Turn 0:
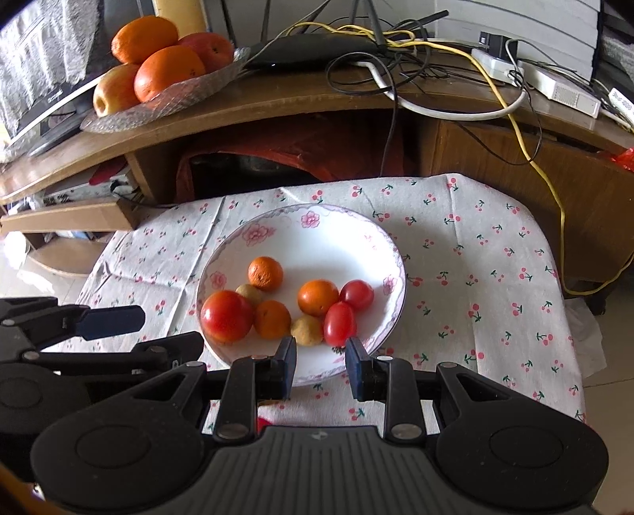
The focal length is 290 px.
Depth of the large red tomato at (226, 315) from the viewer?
8.6 inches

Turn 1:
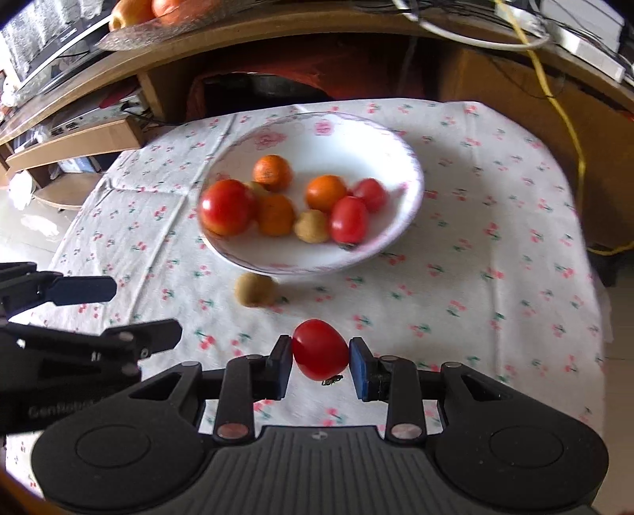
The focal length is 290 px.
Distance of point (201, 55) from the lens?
13.9 inches

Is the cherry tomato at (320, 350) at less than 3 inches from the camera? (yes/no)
no

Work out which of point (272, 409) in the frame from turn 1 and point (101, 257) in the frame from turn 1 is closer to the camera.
point (272, 409) in the frame from turn 1

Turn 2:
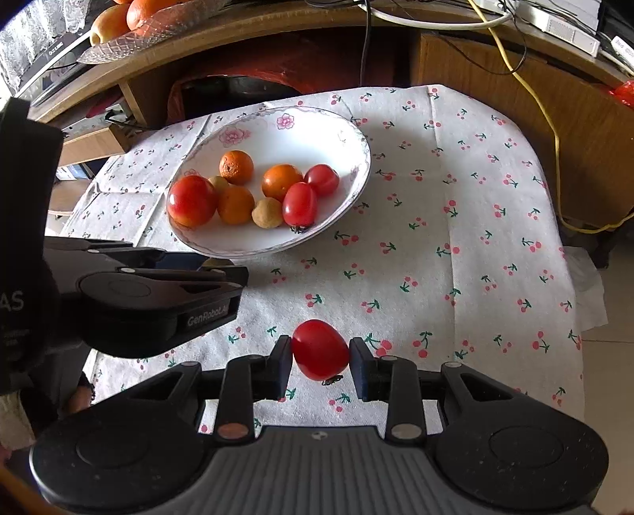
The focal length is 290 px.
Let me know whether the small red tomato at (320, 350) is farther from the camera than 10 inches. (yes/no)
no

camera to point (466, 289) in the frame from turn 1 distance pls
7.9 inches

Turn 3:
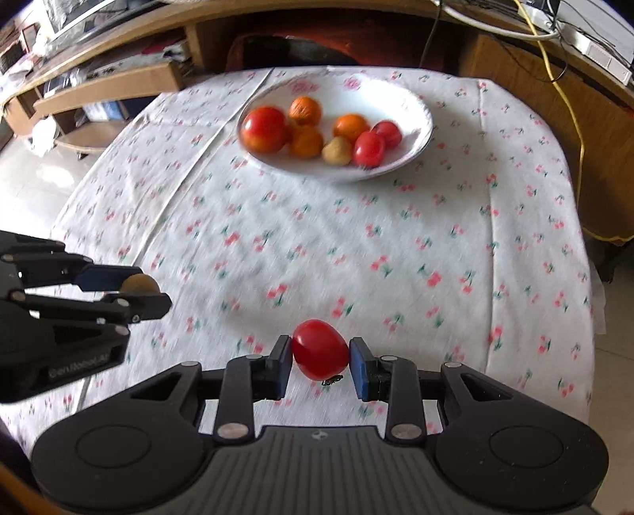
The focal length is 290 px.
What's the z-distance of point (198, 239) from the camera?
9.3 inches

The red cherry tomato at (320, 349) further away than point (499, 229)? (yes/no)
no

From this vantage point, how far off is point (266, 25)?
14.0 inches

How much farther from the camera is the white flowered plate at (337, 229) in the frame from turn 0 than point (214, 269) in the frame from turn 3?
2.9 inches

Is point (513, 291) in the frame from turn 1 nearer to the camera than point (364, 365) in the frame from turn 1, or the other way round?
point (364, 365) in the frame from turn 1

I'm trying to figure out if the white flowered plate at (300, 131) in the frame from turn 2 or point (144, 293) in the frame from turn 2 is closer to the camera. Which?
point (144, 293) in the frame from turn 2

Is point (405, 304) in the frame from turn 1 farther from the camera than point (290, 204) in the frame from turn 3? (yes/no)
no

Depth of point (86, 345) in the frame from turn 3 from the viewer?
3.5 inches

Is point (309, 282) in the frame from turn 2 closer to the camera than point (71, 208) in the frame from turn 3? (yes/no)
yes

